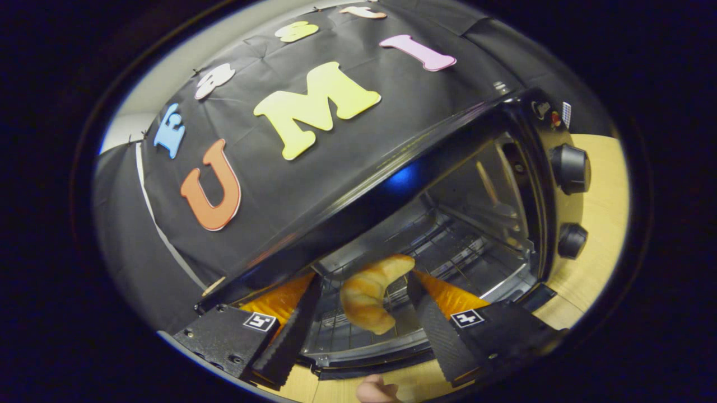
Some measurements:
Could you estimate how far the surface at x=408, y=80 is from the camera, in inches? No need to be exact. About 17 inches
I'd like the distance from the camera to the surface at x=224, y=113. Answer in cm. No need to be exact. About 43 centimetres
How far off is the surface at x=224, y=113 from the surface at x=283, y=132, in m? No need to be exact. About 0.30 metres
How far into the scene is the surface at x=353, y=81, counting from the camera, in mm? About 435 millimetres
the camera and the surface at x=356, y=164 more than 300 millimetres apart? Yes
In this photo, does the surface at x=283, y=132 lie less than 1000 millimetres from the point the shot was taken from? Yes
